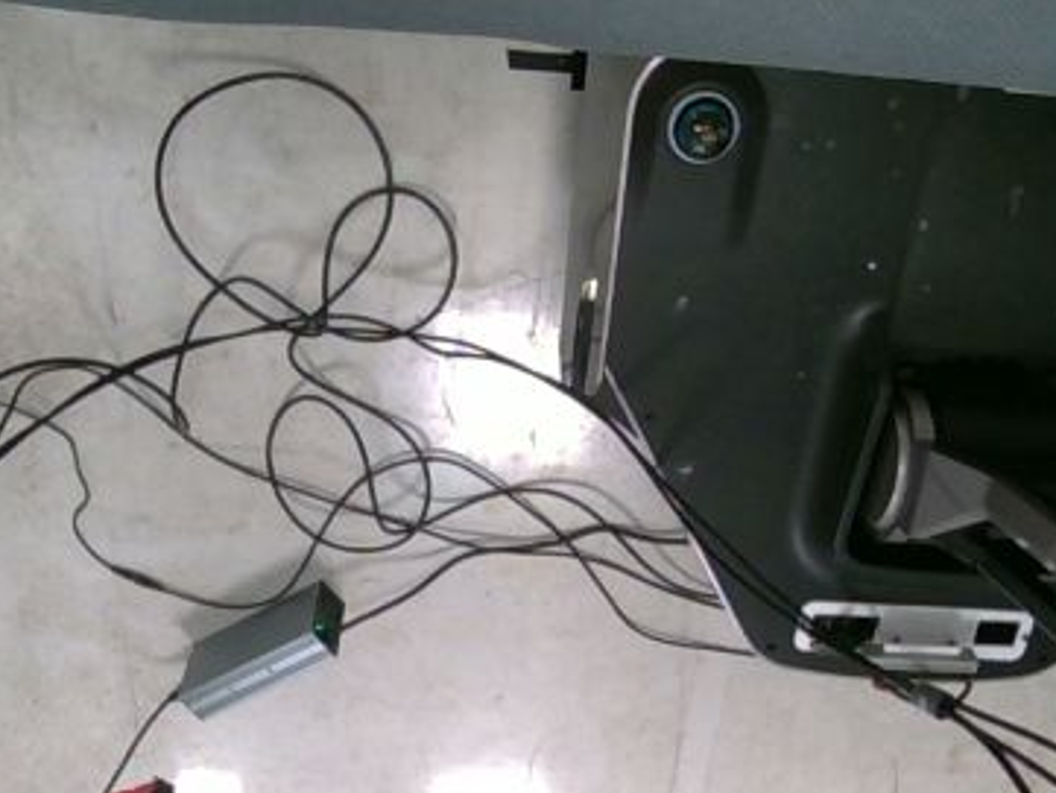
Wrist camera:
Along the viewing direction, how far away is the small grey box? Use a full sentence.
By my estimate, the small grey box is 1.34 meters from the camera.
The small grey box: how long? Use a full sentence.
The longest visible dimension of the small grey box is 0.23 meters.
